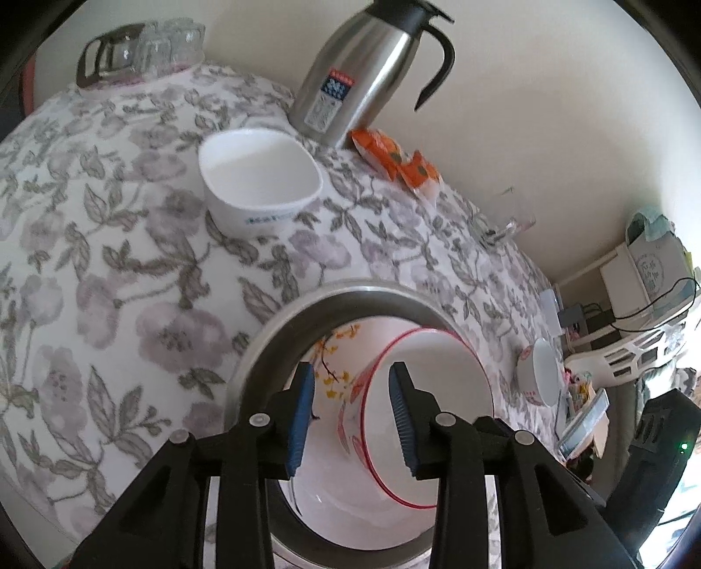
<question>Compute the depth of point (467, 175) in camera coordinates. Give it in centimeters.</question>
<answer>49.9 cm.</answer>
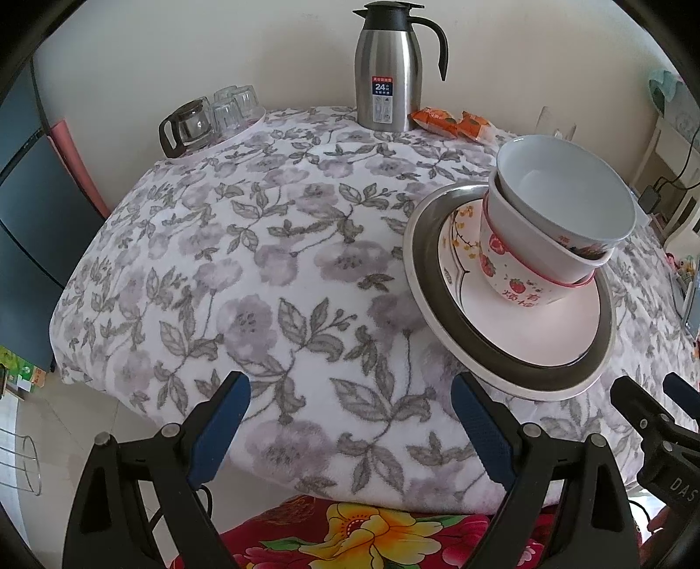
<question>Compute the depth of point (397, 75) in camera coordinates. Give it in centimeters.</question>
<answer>33.5 cm.</answer>
